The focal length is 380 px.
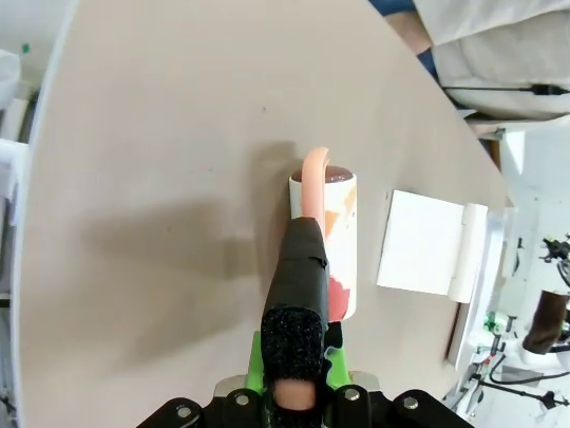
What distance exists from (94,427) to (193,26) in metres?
0.225

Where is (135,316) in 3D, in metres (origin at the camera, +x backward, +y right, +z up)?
(-0.184, -0.077, -0.053)

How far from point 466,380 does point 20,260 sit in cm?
257.9

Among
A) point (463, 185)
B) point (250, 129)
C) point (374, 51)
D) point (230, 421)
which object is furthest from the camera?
point (463, 185)

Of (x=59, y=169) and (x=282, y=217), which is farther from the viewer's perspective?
(x=282, y=217)

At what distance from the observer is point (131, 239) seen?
7.01 inches

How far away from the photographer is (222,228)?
8.77 inches

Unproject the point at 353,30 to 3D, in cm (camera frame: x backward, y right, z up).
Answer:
(-30.3, 6.0, 15.9)

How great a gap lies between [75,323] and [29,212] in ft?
0.190

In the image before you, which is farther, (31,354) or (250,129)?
(250,129)

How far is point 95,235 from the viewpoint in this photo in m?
0.163

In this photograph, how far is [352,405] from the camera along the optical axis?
95 mm

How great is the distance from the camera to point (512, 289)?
10.118 ft

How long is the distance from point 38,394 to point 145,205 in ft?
0.363

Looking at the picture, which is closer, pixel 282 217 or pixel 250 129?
pixel 250 129

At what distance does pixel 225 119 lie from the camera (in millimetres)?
213

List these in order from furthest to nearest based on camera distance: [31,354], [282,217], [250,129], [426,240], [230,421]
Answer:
[426,240], [282,217], [250,129], [31,354], [230,421]

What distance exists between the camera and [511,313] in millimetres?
3037

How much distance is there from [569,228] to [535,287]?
2.284 feet

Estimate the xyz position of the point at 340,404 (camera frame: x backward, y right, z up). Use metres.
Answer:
(-0.095, 0.016, -0.052)

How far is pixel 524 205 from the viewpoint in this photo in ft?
10.968

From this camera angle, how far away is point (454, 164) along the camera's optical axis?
562mm

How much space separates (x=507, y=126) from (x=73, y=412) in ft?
2.651
